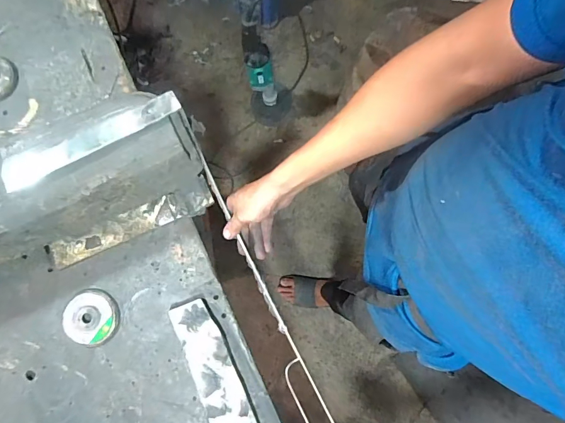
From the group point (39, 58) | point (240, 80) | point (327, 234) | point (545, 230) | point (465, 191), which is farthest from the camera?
point (240, 80)

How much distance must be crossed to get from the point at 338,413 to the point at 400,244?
1167 millimetres

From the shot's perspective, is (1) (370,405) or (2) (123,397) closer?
(2) (123,397)

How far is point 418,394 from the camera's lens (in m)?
1.413

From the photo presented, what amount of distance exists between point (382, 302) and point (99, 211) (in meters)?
0.410

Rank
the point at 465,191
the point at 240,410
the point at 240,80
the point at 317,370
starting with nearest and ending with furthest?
1. the point at 465,191
2. the point at 240,410
3. the point at 317,370
4. the point at 240,80

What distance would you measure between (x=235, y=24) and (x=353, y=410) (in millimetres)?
1663

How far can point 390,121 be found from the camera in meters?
0.429

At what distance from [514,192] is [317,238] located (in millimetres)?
1269

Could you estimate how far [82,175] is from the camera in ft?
1.551

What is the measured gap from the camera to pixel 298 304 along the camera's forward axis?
142.1 cm

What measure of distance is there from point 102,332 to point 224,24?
1.553 meters

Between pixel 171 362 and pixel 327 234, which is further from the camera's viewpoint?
pixel 327 234

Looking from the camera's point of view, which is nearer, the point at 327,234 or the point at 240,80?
the point at 327,234

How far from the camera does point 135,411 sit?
538 mm

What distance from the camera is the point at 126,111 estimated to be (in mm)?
489

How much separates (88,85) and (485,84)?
607mm

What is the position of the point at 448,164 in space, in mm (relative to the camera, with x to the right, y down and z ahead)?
(144, -40, 346)

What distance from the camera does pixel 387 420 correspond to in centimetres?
137.2

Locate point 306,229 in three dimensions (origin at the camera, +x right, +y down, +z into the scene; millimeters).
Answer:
(93, 77, 1539)

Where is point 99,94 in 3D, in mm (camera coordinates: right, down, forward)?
(-316, -199, 654)

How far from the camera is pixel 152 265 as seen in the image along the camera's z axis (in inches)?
23.28

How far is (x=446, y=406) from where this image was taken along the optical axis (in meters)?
1.424
